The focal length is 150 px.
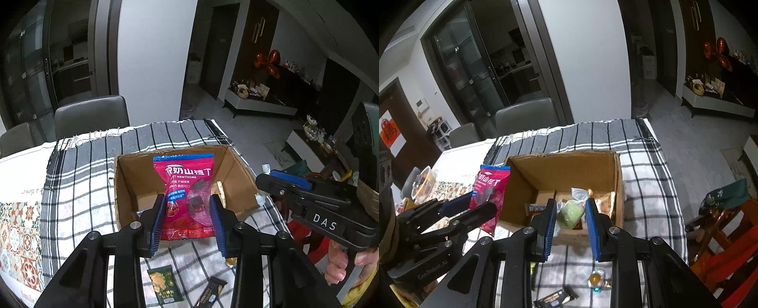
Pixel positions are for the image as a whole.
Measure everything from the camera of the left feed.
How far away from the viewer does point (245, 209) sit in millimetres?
204

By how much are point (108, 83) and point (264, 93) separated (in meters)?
2.384

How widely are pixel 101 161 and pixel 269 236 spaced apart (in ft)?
1.556

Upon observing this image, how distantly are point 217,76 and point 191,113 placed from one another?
1.453 metres

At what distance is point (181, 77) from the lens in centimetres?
116.6

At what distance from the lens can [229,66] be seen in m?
2.053

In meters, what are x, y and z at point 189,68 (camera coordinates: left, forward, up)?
(-0.042, 2.879, 2.123)

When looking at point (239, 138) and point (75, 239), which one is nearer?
point (75, 239)

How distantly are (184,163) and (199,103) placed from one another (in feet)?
8.266

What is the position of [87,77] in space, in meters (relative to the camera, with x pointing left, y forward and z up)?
(2.060, 2.086, 1.715)

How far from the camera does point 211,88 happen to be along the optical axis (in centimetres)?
277.9

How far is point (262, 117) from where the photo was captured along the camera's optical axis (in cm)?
253.1

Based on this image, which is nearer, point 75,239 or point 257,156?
point 75,239

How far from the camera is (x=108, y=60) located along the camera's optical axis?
840mm

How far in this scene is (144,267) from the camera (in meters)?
0.237

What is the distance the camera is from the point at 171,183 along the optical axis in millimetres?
122

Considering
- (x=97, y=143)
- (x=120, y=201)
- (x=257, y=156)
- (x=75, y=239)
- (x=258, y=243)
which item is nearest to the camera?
(x=258, y=243)
